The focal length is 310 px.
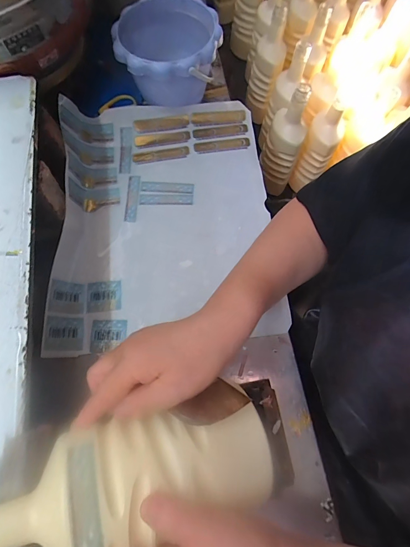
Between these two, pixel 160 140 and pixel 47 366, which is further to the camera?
pixel 160 140

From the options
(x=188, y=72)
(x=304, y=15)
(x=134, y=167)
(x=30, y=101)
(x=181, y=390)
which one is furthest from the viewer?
(x=304, y=15)

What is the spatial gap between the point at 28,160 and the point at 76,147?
15.1 centimetres

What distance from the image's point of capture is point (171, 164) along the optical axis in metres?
0.516

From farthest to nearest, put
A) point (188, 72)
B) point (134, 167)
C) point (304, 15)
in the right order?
point (304, 15)
point (134, 167)
point (188, 72)

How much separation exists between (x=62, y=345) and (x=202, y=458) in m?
0.251

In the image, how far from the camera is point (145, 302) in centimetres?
43.8

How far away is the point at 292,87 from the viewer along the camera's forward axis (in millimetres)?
645

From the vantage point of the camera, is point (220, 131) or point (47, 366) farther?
point (220, 131)

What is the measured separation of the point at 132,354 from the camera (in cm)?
25.9

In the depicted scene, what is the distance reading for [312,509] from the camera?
0.380 metres

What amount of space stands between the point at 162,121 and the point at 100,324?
34.7 cm

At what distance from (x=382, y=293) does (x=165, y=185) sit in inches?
13.96

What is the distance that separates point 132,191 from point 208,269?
17.8cm

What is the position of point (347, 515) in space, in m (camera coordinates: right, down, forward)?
(0.177, 0.300, 0.391)

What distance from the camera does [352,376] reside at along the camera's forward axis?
0.955 ft

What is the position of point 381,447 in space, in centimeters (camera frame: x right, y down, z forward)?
(15.5, 15.3, 27.7)

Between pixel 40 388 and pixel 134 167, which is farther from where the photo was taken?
pixel 134 167

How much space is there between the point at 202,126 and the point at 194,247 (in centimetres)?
22.6

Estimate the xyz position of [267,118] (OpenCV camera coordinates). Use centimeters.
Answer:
(14.7, -36.3, 73.6)

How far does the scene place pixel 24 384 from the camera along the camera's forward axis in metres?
0.286

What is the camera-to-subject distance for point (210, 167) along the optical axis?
20.18 inches

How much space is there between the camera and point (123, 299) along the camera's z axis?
0.438 metres
